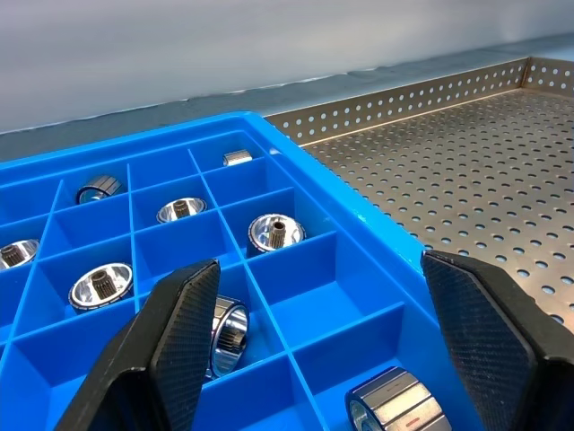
Of the two, pixel x=194, y=126 and pixel x=170, y=304, which is closest to the camera?
Pixel x=170, y=304.
Where in the image can you see a roller?
x=229, y=334
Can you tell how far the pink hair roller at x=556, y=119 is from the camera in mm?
I can't see the pink hair roller here.
Quick check: how far is pixel x=214, y=230 from pixel x=248, y=390 in mm?
Approx. 107mm.
